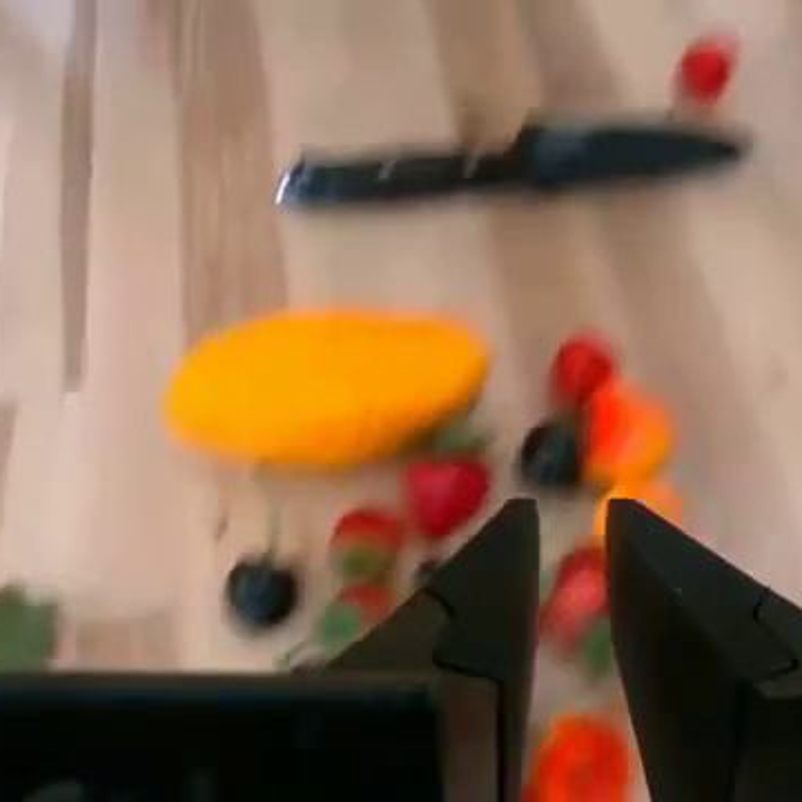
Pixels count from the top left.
Operator: From which side of the photo should a sideways-moving cover start so that the red ball at pixel x=709, y=59 stays visible longer than the red strawberry at pixel x=446, y=482, right or left?
Robot: Left
Operator: Which half of the photo could be discarded by mistake without losing the red ball at pixel x=709, y=59, right or left?
Robot: Left
